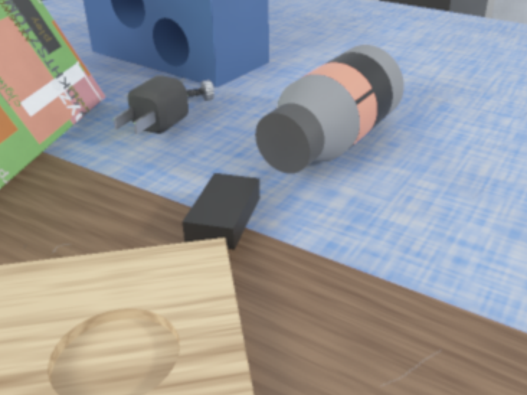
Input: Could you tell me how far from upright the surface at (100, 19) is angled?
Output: 0 deg
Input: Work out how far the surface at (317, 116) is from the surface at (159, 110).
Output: 92 mm
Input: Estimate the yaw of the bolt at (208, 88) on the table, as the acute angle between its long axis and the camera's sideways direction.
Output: 24 deg
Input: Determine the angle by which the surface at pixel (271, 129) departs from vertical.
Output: 0 deg
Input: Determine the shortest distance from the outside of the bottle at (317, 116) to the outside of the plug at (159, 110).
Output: 60 mm
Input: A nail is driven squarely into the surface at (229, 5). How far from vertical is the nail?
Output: 90 deg
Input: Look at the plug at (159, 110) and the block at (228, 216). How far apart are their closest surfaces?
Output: 63 mm
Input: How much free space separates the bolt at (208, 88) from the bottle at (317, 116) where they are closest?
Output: 66 mm
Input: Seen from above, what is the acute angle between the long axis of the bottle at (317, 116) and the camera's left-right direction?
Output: 55 deg
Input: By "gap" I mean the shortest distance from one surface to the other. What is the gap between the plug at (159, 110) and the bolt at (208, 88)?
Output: 9 mm
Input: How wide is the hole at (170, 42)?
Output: 32 mm
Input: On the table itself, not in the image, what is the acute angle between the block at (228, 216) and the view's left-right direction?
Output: 75 deg
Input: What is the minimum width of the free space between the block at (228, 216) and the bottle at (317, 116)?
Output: 19 mm
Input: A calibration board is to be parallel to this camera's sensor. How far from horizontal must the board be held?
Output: 57 deg
